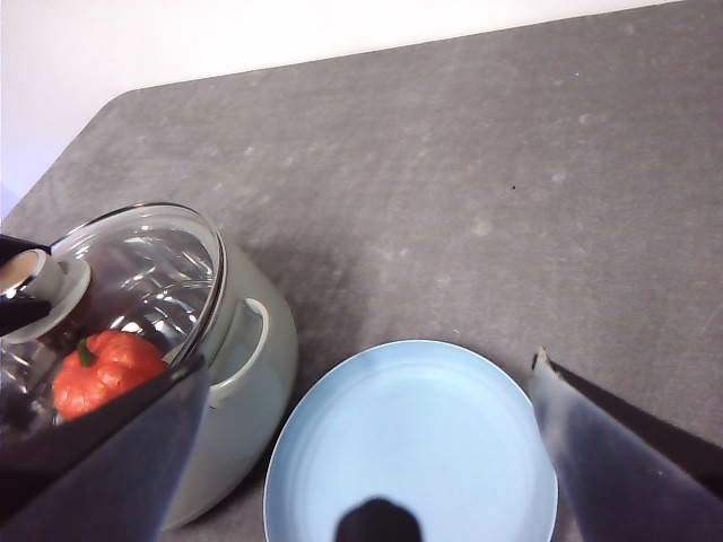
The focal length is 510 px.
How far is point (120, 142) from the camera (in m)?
0.848
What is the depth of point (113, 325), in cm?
45.5
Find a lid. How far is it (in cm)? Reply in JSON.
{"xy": [139, 271], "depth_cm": 45.2}
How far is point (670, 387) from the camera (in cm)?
33.9
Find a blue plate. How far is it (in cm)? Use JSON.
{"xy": [418, 426], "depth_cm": 38.0}
